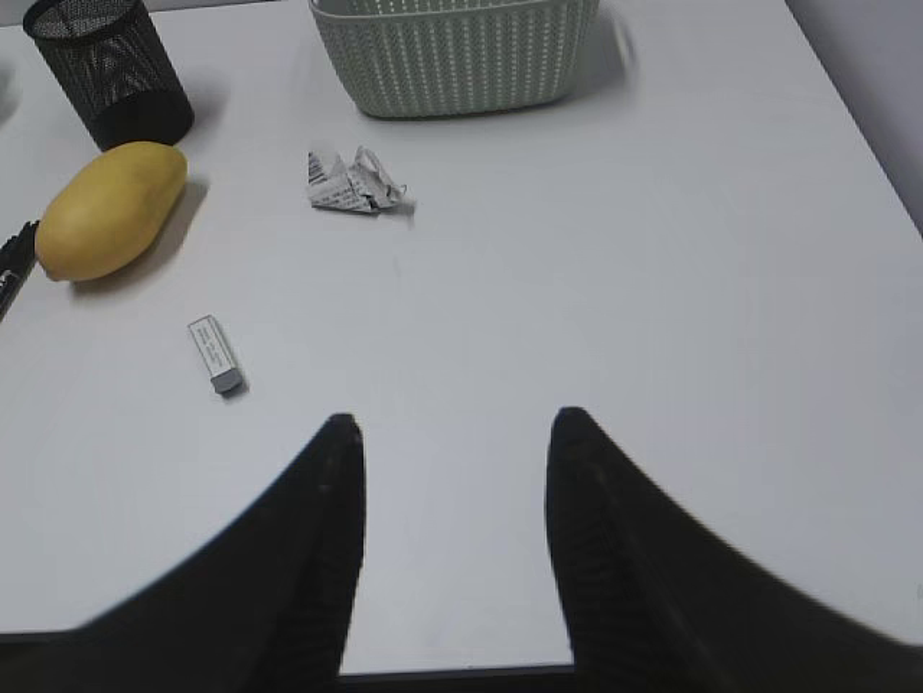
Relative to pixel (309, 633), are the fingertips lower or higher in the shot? higher
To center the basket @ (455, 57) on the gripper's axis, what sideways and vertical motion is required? 0.2 inches to the right and 1.5 inches up
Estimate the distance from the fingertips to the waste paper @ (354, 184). about 14.9 inches
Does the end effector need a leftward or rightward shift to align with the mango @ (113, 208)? left
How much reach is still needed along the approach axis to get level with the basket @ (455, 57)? about 15.5 inches
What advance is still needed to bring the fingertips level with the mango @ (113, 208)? about 12.4 inches
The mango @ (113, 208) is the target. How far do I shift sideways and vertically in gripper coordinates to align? 7.8 inches to the left and 1.6 inches down
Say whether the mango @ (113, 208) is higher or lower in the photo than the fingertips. higher
